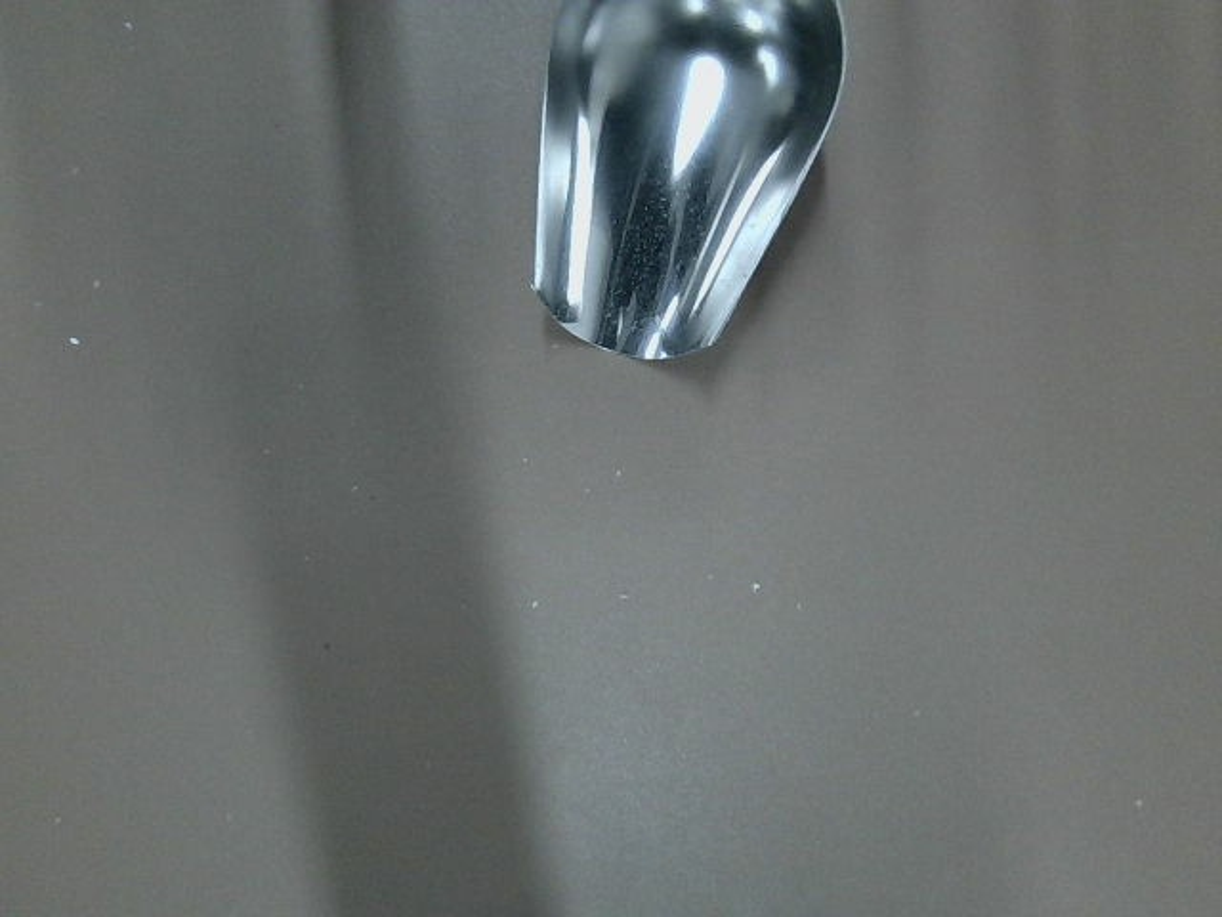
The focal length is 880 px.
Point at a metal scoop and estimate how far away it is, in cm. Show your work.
Location: (680, 174)
Edge pixels: (538, 174), (803, 182)
Span in pixels = √((803 - 538)² + (182 - 174)²) = 265 px
Actual span ≈ 9.0 cm
Distance from the camera = focal length · actual span / span in pixels = 880 · 9.0 / 265 = 29.9 cm
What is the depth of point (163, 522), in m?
0.34
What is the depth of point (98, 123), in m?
0.33
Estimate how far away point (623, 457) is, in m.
0.34
